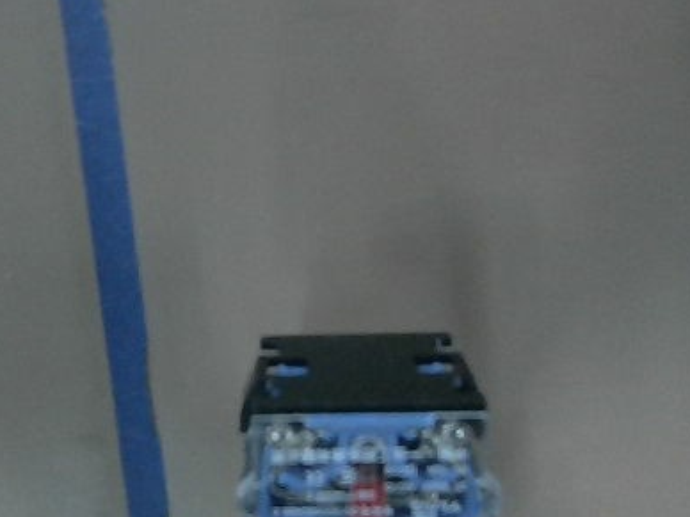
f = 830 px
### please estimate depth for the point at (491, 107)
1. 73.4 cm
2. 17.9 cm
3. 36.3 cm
2

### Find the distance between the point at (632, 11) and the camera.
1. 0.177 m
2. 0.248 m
1

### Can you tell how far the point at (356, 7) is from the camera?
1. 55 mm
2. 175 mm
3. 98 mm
2

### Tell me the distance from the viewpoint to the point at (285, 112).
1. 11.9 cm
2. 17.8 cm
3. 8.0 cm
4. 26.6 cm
2

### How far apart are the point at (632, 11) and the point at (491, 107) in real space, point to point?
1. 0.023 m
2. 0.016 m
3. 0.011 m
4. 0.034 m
4

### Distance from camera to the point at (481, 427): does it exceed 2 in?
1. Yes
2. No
1

